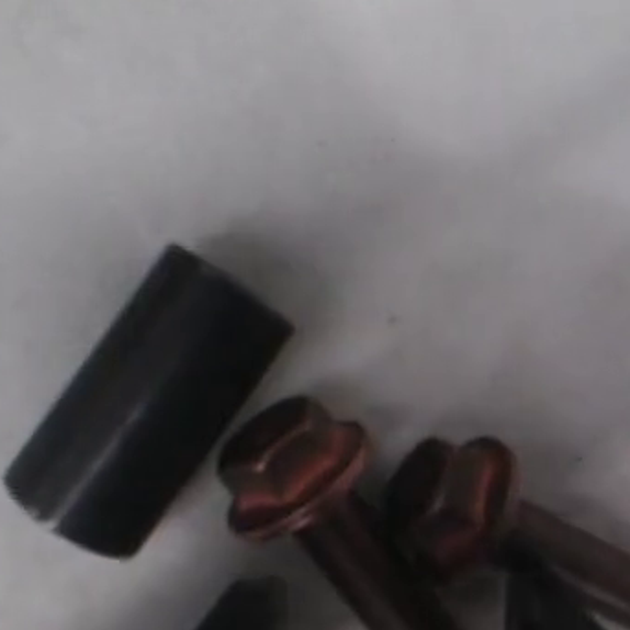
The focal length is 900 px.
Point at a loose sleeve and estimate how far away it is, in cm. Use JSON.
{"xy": [146, 425], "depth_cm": 10.0}
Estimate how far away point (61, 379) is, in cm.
11.2
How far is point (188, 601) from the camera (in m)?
0.122
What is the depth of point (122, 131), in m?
0.108
